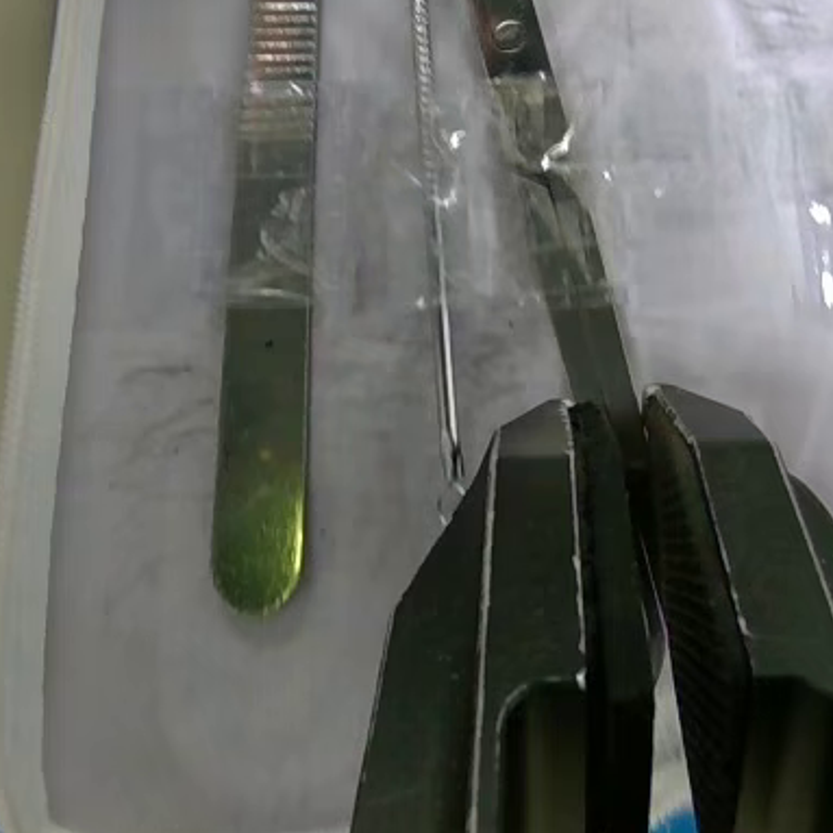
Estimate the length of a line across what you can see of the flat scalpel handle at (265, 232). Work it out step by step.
Real span ~ 1.1 cm
Edge pixels: (230, 231), (311, 234)
Span in the image = sqrt((311 - 230)**2 + (234 - 231)**2) = 81 px
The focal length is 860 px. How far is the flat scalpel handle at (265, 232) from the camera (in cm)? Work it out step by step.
Depth = focal length * real span / span in the image = 860 * 1.1 / 81 = 11.7 cm
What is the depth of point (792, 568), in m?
0.065
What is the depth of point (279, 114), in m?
0.118
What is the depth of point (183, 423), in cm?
11.1
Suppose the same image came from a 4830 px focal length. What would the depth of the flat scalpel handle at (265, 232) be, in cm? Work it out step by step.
Depth = focal length * real span / span in the image = 4830 * 1.1 / 81 = 65.6 cm
